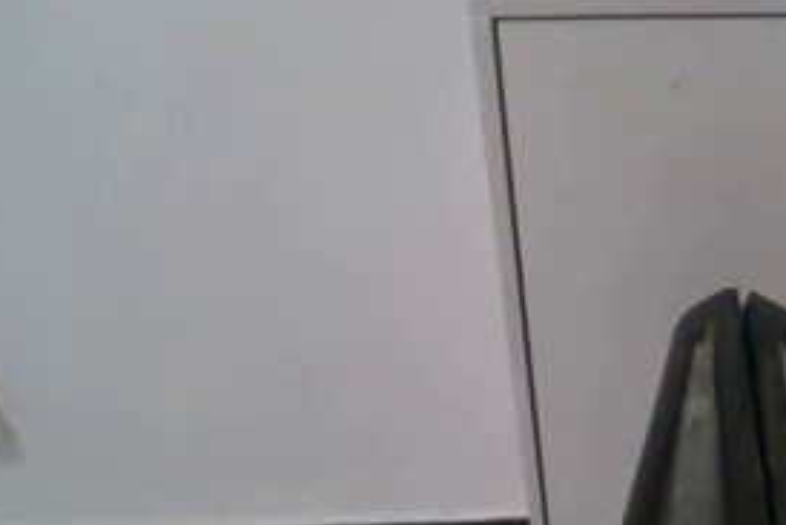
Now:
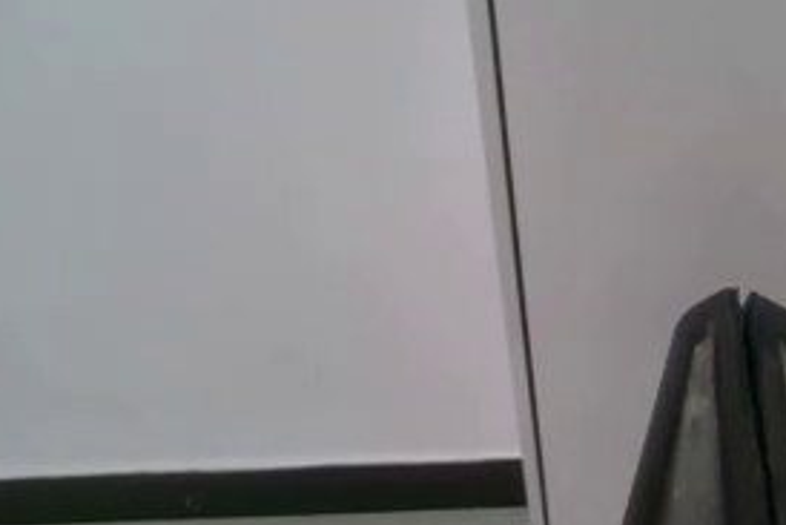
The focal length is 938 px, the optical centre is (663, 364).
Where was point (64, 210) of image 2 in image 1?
[109, 304]
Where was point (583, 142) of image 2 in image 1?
[591, 302]
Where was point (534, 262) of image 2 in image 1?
[547, 396]
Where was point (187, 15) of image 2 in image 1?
[227, 138]
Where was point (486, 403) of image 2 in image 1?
[494, 463]
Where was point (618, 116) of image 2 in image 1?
[621, 282]
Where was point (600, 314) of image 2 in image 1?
[605, 436]
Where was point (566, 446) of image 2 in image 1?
out of view
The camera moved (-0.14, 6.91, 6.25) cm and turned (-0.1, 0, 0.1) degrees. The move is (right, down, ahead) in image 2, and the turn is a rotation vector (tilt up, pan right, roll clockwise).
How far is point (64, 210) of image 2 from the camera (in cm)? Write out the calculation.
Same point in image 1: (109, 304)
Lens distortion: small
Without the rotation = (109, 304) rotated by (0.1, 0, -0.1) degrees = (109, 303)
Parallax in y = 303 - 210 = 93 px
Pixels from centre = 303 - 364 = -61 px
Depth = (focal length * move down - pixels from centre * move ahead) / parallax = (938 * 6.91 - (-61) * 6.25) / 93 = (6481.58 - (-381.25)) / 93 = 6862.83 / 93 = 73.8 cm
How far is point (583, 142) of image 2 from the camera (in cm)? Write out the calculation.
Same point in image 1: (591, 302)
Lens distortion: small
Without the rotation = (591, 302) rotated by (0.1, 0, -0.1) degrees = (591, 300)
Parallax in y = 300 - 142 = 158 px
Pixels from centre = 300 - 364 = -64 px
Depth = (focal length * move down - pixels from centre * move ahead) / parallax = (938 * 6.91 - (-64) * 6.25) / 158 = (6481.58 - (-400)) / 158 = 6881.58 / 158 = 43.6 cm
